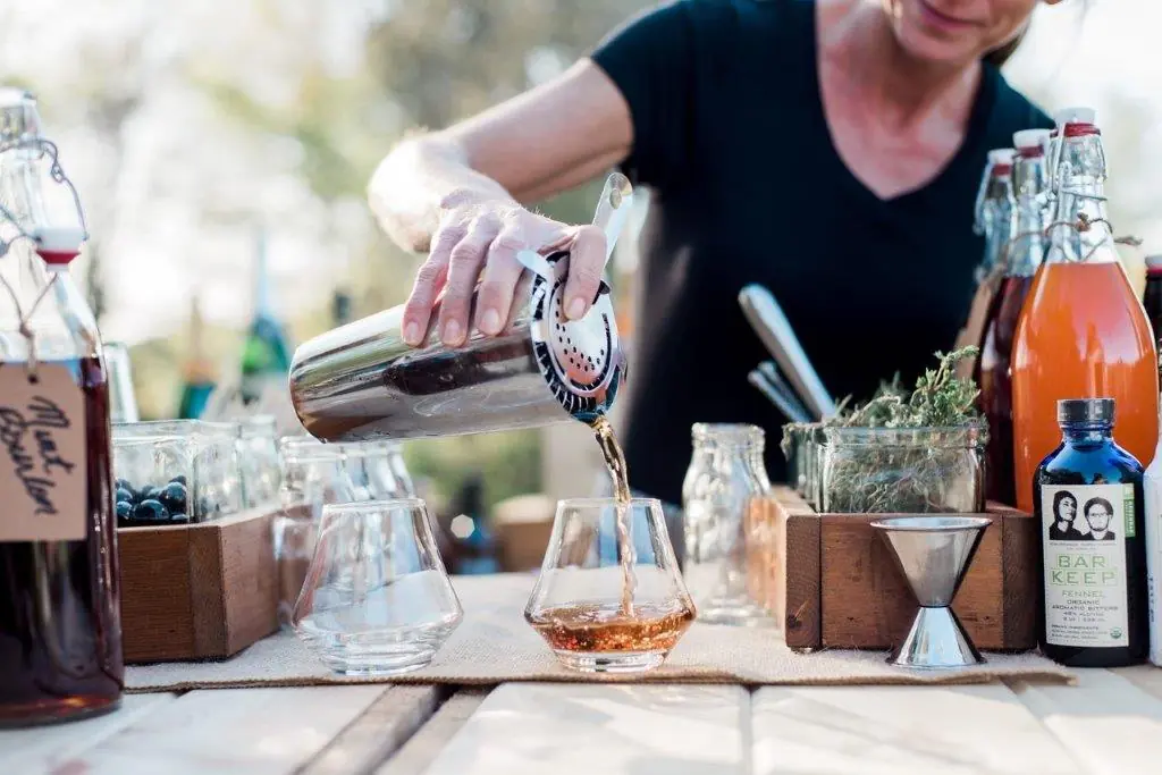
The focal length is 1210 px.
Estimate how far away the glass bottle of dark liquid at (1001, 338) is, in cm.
116.9
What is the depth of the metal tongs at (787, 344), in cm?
134.3
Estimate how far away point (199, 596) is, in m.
1.036
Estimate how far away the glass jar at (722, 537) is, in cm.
124.1
